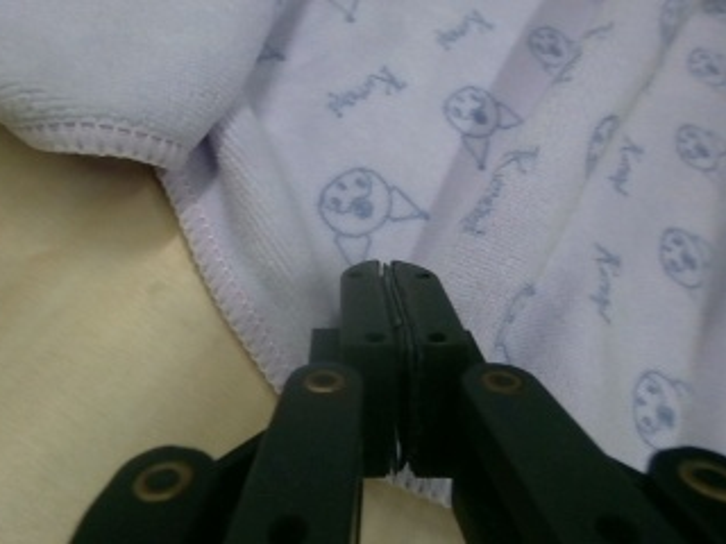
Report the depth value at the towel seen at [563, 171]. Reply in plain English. Roughly 17.6 centimeters.
